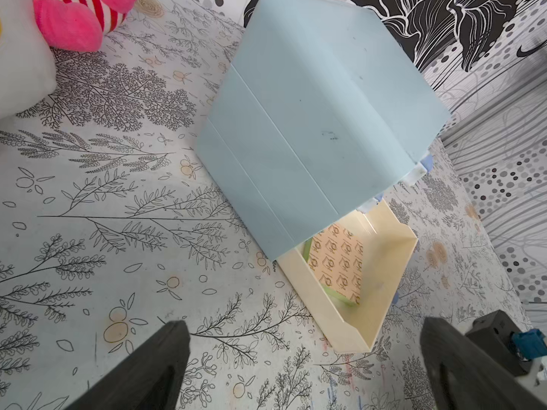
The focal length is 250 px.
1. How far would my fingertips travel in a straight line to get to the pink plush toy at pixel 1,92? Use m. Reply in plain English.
Straight-line range from the fingertips to the pink plush toy at pixel 1,92: 0.205 m.
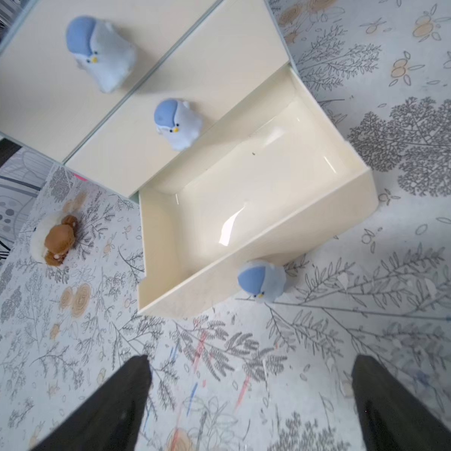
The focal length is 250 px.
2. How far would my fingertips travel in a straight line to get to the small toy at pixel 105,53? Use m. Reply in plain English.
Straight-line range from the fingertips to the small toy at pixel 105,53: 0.154 m.
